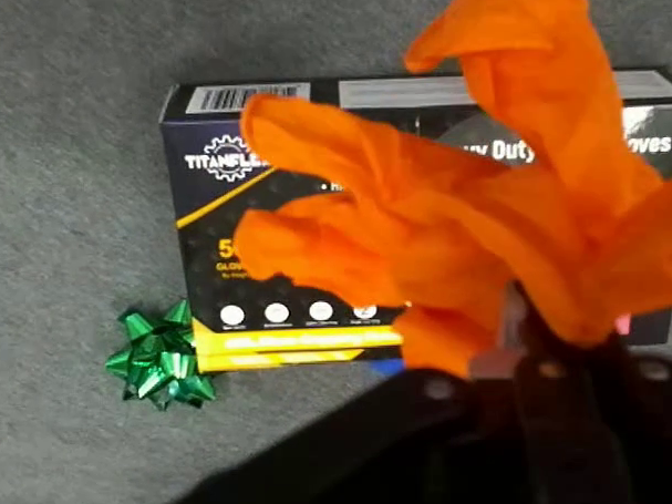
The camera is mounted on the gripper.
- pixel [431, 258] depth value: 17 cm.
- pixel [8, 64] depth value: 40 cm.
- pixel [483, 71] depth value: 15 cm.
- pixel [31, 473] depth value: 52 cm.
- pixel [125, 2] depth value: 38 cm.
